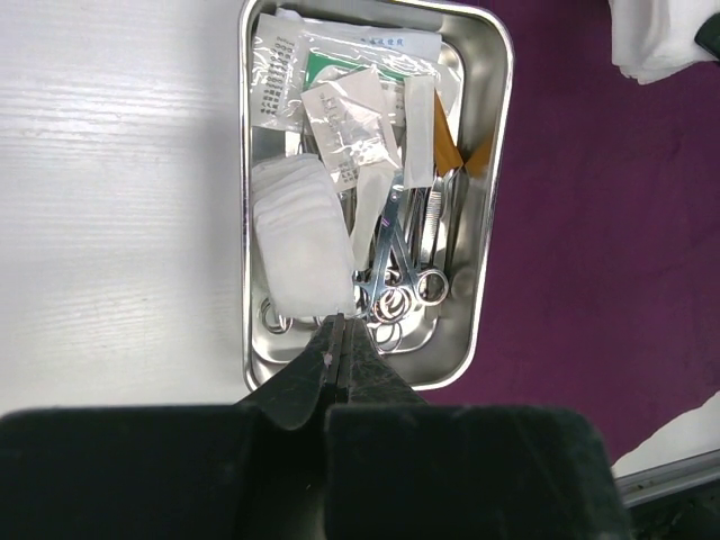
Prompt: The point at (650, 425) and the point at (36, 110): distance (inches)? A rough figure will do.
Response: 24

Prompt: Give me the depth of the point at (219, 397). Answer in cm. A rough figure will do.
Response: 31

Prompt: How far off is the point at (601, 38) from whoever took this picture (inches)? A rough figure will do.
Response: 13

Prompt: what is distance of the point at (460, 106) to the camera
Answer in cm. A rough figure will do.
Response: 30

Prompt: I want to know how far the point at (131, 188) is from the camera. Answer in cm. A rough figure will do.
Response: 25

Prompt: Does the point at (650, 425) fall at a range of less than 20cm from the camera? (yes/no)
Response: no

